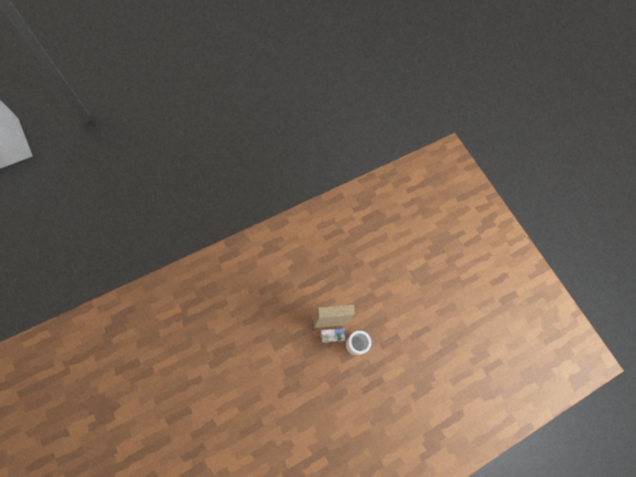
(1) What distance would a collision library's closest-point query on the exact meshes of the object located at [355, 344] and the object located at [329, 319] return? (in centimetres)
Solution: 2.8 cm
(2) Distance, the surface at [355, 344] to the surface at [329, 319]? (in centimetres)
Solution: 14.6 cm
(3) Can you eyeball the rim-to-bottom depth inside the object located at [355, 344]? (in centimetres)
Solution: 6.1 cm
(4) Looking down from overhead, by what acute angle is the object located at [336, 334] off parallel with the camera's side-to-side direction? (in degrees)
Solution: 4 degrees
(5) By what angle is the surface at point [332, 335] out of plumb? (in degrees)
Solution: 90 degrees
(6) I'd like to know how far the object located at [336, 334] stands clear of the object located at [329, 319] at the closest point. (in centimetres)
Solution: 0.9 cm
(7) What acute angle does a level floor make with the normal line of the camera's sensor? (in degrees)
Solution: 70 degrees
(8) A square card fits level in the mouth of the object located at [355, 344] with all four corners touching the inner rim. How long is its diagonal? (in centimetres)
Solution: 4.2 cm
